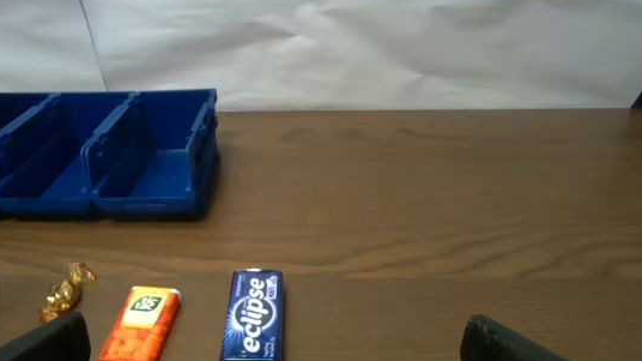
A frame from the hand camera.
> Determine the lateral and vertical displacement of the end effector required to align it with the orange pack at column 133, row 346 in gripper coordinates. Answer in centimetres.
In gripper coordinates, pointing the fingers straight at the orange pack at column 133, row 346 calls for a shift of 10.1cm left and 14.1cm down.
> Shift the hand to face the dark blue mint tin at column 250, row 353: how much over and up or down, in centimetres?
Needs 2.0cm left and 13.3cm down to point at the dark blue mint tin at column 250, row 353.
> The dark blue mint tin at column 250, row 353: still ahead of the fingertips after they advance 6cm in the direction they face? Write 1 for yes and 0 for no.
1
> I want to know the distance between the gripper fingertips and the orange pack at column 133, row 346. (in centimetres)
approx 20.5cm
